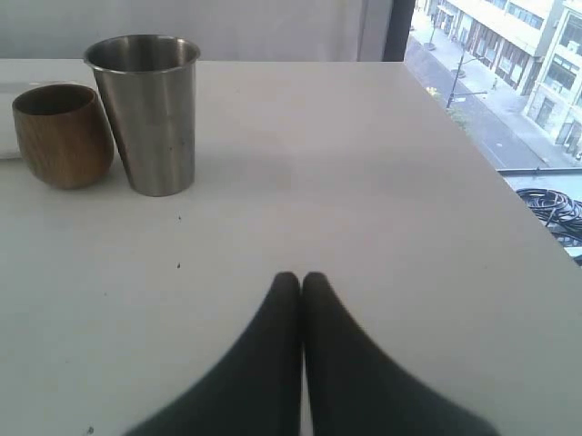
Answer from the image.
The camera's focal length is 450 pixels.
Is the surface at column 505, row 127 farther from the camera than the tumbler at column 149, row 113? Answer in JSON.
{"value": true}
